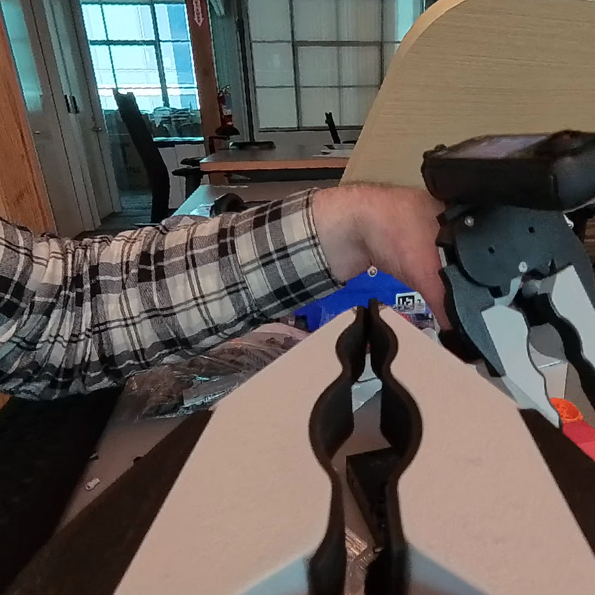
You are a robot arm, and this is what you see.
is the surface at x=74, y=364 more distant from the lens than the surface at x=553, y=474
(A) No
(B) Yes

(B) Yes

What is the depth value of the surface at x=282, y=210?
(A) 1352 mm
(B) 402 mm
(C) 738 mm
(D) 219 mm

(B) 402 mm

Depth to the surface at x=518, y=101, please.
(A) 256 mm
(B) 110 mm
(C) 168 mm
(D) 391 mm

(D) 391 mm

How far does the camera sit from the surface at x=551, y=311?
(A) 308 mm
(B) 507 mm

(A) 308 mm

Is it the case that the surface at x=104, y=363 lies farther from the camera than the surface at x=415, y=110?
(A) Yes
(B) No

(A) Yes

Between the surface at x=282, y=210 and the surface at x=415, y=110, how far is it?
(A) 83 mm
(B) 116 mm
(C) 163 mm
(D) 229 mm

(B) 116 mm

